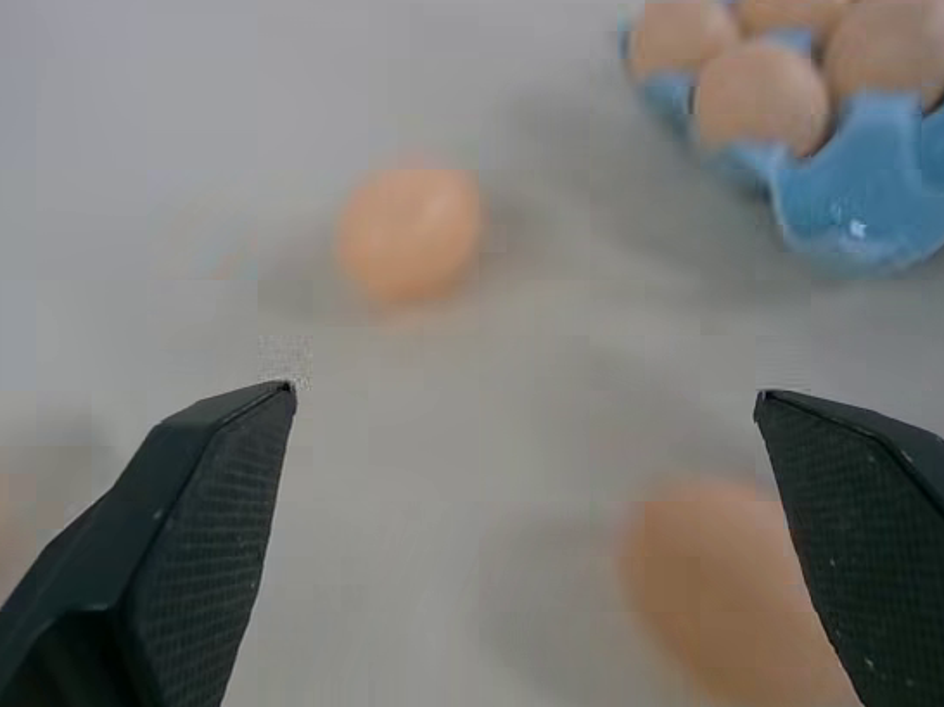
How broad is the egg near (x=758, y=108)? -> 0.042 m.
Find the distance between the egg near (x=758, y=108) and the camera. -> 0.211 m.
